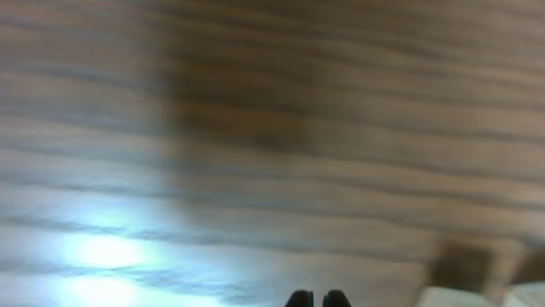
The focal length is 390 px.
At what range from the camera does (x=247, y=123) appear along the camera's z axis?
12.5 cm

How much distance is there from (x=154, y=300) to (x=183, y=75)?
0.075 metres

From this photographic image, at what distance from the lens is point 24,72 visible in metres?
0.114

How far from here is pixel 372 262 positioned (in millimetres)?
143

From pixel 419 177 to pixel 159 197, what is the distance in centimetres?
9.1

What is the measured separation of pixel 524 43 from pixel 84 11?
144 mm

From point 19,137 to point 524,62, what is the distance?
0.167m

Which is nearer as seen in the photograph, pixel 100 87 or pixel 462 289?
pixel 100 87

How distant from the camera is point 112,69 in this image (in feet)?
0.383

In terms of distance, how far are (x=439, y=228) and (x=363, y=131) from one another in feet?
0.169

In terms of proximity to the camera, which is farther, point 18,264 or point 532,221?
point 532,221

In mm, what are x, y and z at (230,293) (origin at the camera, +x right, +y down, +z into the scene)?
(-14, 49, 136)

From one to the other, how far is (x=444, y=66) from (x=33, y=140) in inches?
5.14

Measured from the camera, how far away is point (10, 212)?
0.121 metres

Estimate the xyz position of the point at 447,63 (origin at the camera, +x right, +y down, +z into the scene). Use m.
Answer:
(0.061, -0.031, 0.131)

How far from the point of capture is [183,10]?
116mm

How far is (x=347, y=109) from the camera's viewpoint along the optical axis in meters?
0.129

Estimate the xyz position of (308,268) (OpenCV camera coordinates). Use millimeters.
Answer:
(13, 42, 139)

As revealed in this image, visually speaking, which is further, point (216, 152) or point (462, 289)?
point (462, 289)

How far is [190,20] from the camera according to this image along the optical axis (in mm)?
117

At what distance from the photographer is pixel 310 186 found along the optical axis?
13.3 cm
